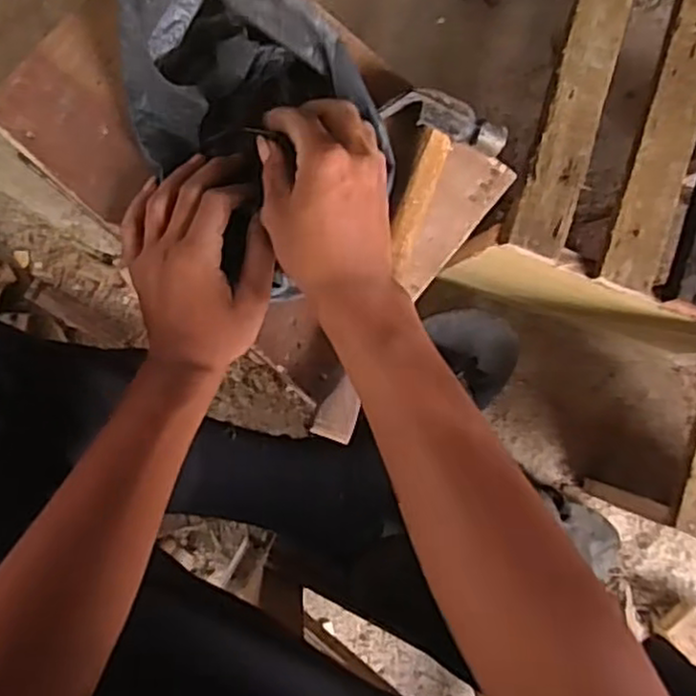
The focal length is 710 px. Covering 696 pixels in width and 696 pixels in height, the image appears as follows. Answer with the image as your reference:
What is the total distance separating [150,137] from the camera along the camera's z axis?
0.470 m

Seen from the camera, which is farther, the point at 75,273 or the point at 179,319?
the point at 75,273

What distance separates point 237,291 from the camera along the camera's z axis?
0.453m

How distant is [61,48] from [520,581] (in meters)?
0.443

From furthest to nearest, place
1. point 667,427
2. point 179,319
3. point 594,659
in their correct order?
1. point 667,427
2. point 179,319
3. point 594,659

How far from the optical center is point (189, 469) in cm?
55.5

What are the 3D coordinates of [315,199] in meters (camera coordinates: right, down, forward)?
(-0.020, -0.087, 0.401)

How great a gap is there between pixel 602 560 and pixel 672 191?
37.9cm

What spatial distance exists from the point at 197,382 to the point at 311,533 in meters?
0.221

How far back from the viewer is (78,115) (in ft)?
1.559

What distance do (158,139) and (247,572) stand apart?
15.74 inches

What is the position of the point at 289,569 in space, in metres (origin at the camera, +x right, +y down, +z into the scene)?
(-0.052, 0.184, 0.618)

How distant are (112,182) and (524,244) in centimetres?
31.4

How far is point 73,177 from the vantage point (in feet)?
1.561

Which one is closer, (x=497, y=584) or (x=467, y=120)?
(x=497, y=584)

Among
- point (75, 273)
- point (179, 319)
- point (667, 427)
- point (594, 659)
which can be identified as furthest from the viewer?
point (667, 427)

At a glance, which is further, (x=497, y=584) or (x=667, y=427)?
(x=667, y=427)

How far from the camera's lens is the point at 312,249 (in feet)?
1.318

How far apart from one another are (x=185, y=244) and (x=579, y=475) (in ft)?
1.698

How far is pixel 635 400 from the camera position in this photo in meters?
0.776

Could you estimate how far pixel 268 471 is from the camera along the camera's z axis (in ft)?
1.953

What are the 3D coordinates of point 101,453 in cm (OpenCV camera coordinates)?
(-14.2, 5.8, 40.4)

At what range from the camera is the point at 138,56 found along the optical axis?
0.442 metres
